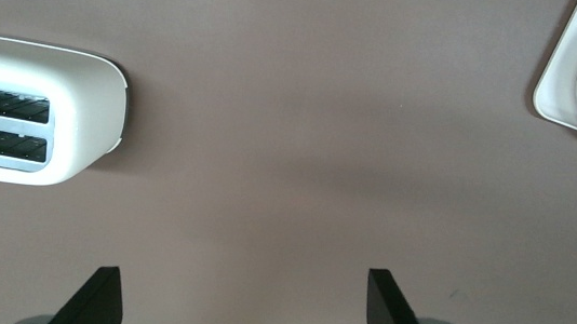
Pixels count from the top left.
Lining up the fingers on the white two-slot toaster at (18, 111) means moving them two hundred sixty-seven millimetres left and sixty-two millimetres up.
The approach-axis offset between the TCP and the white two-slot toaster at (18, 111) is two hundred ninety-nine millimetres.
